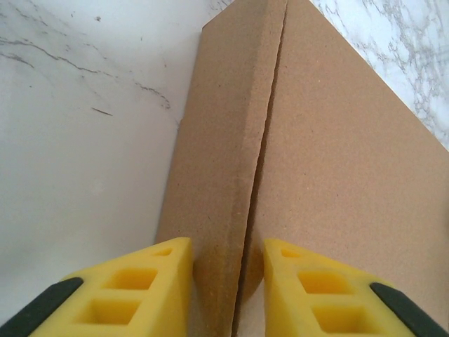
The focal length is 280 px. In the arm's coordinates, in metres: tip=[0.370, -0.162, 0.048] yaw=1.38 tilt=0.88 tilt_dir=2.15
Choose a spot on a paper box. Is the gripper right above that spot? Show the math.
Paper box: at (224, 161)
Going straight down, the gripper lands at: (226, 252)
Offset right in the image ≈ -0.002 m
Offset up in the image ≈ 0.031 m
Image right, in the arm's axes = (cos(yaw), sin(yaw)) = (cos(1.38), sin(1.38)) = (0.190, 0.982)
Image up, in the arm's axes = (-sin(yaw), cos(yaw)) = (-0.982, 0.190)
Move = offset right · image right + offset up · image up = -0.002 · (0.190, 0.982) + 0.031 · (-0.982, 0.190) = (-0.031, 0.004) m
New position = tip + move = (0.370, -0.162) + (-0.031, 0.004) = (0.339, -0.158) m
Distance to move = √((-0.031)² + 0.004²) = 0.031 m
Lined up (within 0.02 m)? 0.031 ≥ 0.02, so no
